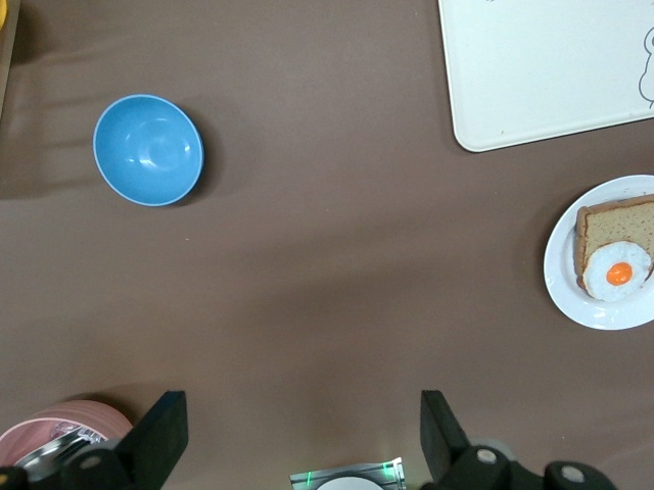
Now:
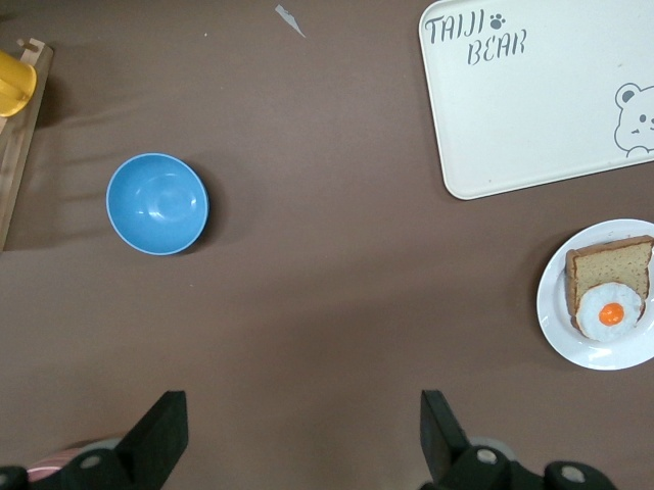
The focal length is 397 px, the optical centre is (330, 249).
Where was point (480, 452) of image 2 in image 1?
on the gripper
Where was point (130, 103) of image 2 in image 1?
[115, 39]
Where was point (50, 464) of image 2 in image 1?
[50, 416]
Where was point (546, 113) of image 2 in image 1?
[567, 58]
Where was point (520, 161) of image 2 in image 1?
[536, 111]
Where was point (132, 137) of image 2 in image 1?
[119, 77]
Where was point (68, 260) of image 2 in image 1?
[57, 211]
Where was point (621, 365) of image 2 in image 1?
[625, 325]
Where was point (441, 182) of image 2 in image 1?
[451, 132]
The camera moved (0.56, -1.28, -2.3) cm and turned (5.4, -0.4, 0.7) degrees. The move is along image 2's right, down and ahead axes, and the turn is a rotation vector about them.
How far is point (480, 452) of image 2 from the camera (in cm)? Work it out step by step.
Match in image 1: it moves with the camera, so can't triangulate
Depth ~ 10.5 cm
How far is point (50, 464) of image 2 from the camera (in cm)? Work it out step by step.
Match in image 1: (50, 416)
Lens distortion: small
Corrected for the turn = (50, 416) rotated by (-5.4, 0.4, -0.7) degrees = (44, 465)
Parallax in x = 44 - 50 = -6 px, too small to triangulate
Depth ~ 56.2 cm
